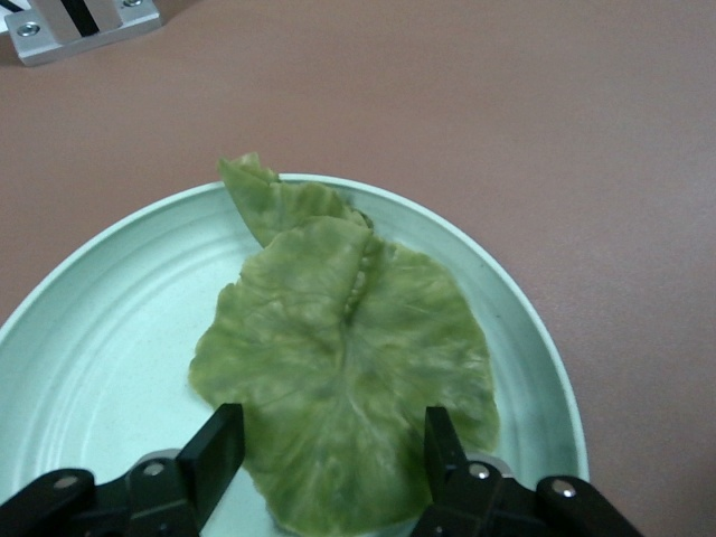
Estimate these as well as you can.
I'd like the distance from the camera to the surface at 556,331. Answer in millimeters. ~180 mm.
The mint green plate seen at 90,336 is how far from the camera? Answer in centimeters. ~16.4 cm.
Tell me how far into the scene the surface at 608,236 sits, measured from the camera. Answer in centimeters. ~20.3 cm.
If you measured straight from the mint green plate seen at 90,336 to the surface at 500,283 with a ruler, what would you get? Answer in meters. ~0.157 m.
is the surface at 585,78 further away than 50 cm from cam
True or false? False.
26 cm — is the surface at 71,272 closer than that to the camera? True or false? True.
